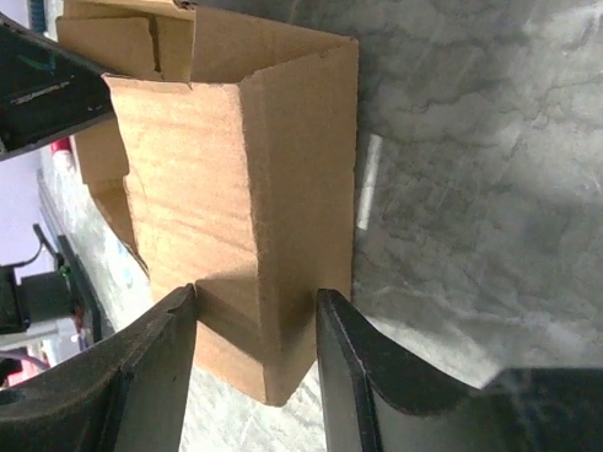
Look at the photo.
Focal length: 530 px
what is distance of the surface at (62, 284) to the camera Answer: The depth is 649 millimetres.
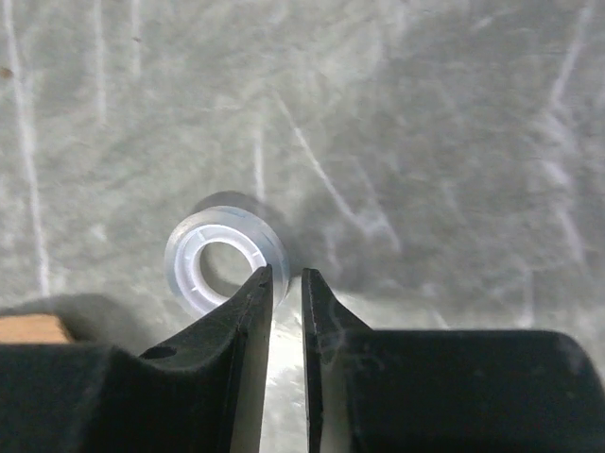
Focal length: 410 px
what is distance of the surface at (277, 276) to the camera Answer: The depth is 156 millimetres.
